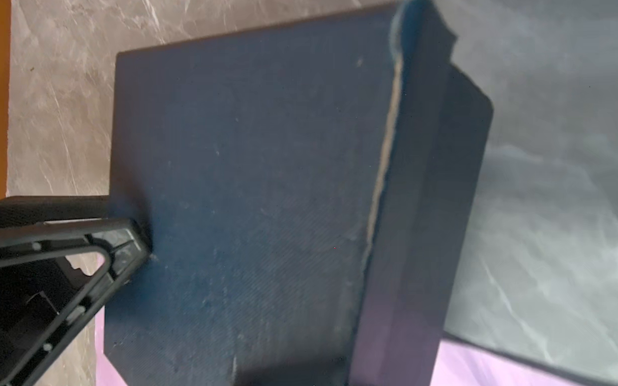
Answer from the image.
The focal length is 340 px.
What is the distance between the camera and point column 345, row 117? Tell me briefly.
6.6 centimeters from the camera.
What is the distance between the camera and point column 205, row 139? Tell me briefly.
9.7 centimeters from the camera.
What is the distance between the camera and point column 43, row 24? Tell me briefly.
45.2 centimeters from the camera.
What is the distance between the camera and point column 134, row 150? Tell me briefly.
12.7 centimeters from the camera.
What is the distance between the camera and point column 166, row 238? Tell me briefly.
11.1 centimeters from the camera.
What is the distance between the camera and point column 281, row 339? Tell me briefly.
7.6 centimeters from the camera.
